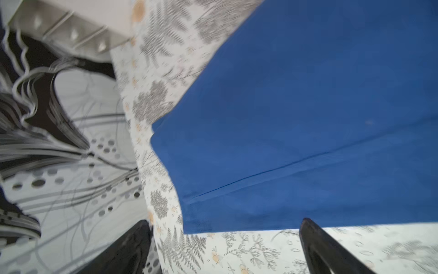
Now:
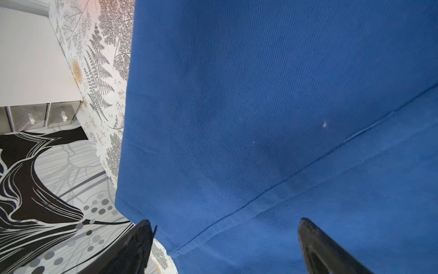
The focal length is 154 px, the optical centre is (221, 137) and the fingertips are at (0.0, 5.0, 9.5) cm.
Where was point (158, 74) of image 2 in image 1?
[252, 50]
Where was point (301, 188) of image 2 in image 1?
[336, 158]
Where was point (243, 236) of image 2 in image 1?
[273, 189]
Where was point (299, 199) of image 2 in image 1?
[331, 166]
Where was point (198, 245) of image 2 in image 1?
[223, 193]
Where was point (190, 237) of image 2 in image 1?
[217, 186]
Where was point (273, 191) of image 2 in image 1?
[316, 158]
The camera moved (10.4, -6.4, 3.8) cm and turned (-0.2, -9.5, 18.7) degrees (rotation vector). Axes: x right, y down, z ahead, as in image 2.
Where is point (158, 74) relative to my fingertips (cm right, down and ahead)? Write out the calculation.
Same point in image 1: (252, 50)
Lens distortion: small
Without the rotation = (252, 50) rotated by (0.2, 9.5, -18.7) degrees = (248, 37)
Parallax in x = 248 - 158 = 90 px
Pixels from centre = 248 - 221 = 27 px
Depth = (focal length * move right - pixels from centre * move ahead) / parallax = (154 * 10.4 - 27 * 3.8) / 90 = (1601.6 - 102.6) / 90 = 1499 / 90 = 16.7 cm
Right of the camera ≈ -6.8 cm
Down from the camera ≈ -6.4 cm
Offset = (right, down, depth) - fingertips = (-6.8, -6.4, 16.7) - (0.0, 5.0, 9.5) = (-6.8, -11.4, 7.2) cm
Between the fingers? no
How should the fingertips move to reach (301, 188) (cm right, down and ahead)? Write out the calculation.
Same point in image 1: (336, 158)
Lens distortion: small
Without the rotation = (336, 158) rotated by (0.2, 9.5, -18.7) degrees = (382, 112)
Parallax in x = 382 - 301 = 81 px
Pixels from centre = 382 - 221 = 161 px
Depth = (focal length * move right - pixels from centre * move ahead) / parallax = (154 * 10.4 - 161 * 3.8) / 81 = (1601.6 - 611.8) / 81 = 989.8 / 81 = 12.2 cm
Right of the camera ≈ 6.3 cm
Down from the camera ≈ 3.8 cm
Offset = (right, down, depth) - fingertips = (6.3, 3.8, 12.2) - (0.0, 5.0, 9.5) = (6.3, -1.2, 2.7) cm
Between the fingers? no
